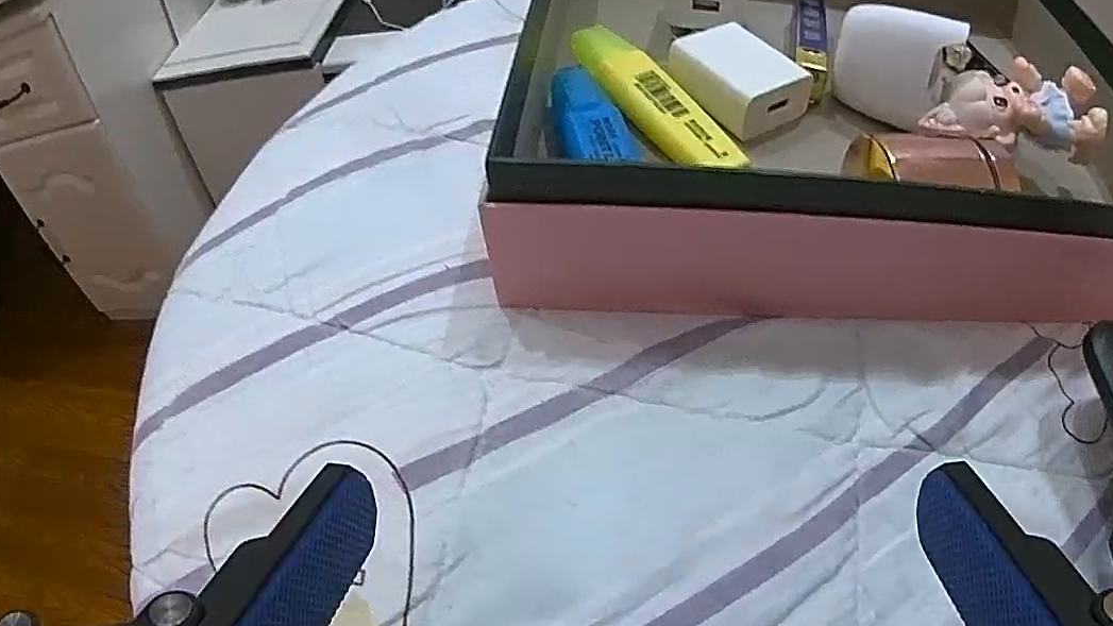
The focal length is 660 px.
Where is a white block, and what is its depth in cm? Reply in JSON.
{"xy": [747, 86], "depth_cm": 25.0}
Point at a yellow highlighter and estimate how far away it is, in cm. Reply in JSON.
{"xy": [676, 124], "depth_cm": 24.6}
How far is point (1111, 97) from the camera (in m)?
0.26
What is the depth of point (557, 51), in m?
0.29
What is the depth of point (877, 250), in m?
0.19
